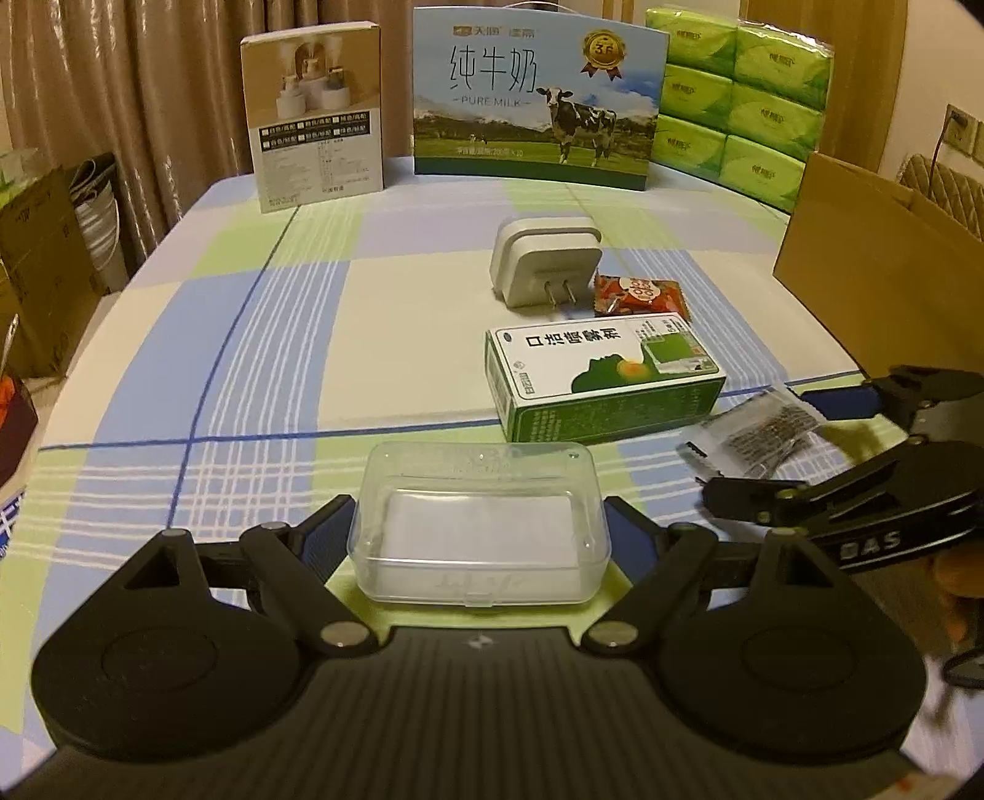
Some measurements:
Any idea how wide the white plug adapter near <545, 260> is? around 65 millimetres
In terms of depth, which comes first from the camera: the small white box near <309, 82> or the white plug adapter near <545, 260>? the white plug adapter
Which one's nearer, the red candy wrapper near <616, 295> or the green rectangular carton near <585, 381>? the green rectangular carton
